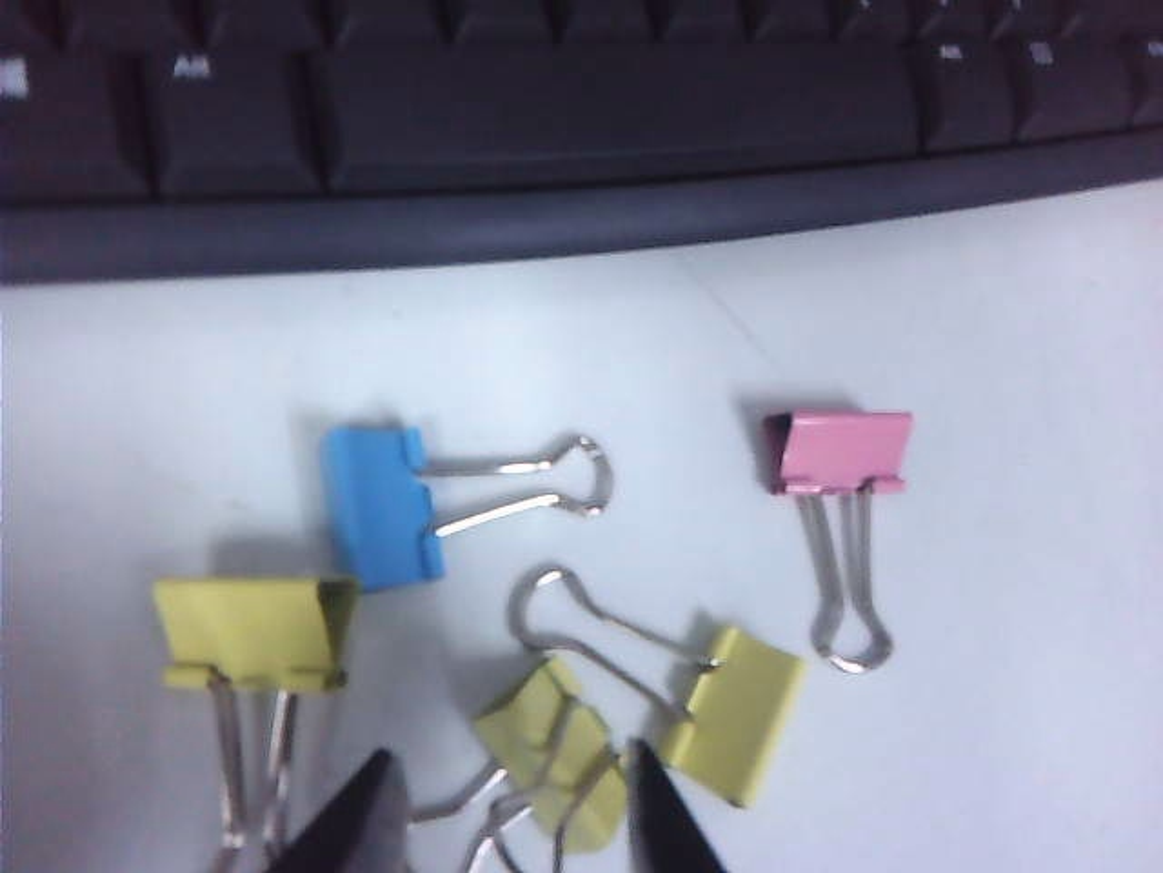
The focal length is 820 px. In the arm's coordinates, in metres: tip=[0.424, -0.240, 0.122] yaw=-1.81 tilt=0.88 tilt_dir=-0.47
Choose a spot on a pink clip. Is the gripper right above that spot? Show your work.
Pink clip: pixel (829, 453)
Going straight down, the gripper lands at: (467, 758)
Error right in the image ≈ 0.063 m
Error up in the image ≈ 0.055 m
Image right, in the arm's axes = (cos(yaw), sin(yaw)) = (cos(-1.81), sin(-1.81)) = (-0.237, -0.972)
Image up, in the arm's axes = (-sin(yaw), cos(yaw)) = (0.972, -0.237)
Move = error right × image right + error up × image up = 0.063 × (-0.237, -0.972) + 0.055 × (0.972, -0.237) = (0.039, -0.074) m
Goal = tip + move = (0.424, -0.240) + (0.039, -0.074) = (0.463, -0.314) m
Distance to move = √(0.039² + (-0.074)²) = 0.084 m
Lined up (within 0.02 m)? 0.084 ≥ 0.02, so no
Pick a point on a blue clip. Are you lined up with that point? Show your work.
Blue clip: pixel (389, 535)
Going straight down, the gripper lands at: (467, 758)
Error right in the image ≈ -0.016 m
Error up in the image ≈ 0.032 m
Image right, in the arm's axes = (cos(yaw), sin(yaw)) = (cos(-1.81), sin(-1.81)) = (-0.237, -0.972)
Image up, in the arm's axes = (-sin(yaw), cos(yaw)) = (0.972, -0.237)
Move = error right × image right + error up × image up = -0.016 × (-0.237, -0.972) + 0.032 × (0.972, -0.237) = (0.035, 0.008) m
Goal = tip + move = (0.424, -0.240) + (0.035, 0.008) = (0.459, -0.232) m
Distance to move = √(0.035² + 0.008²) = 0.036 m
Lined up (within 0.02 m)? 0.036 ≥ 0.02, so no
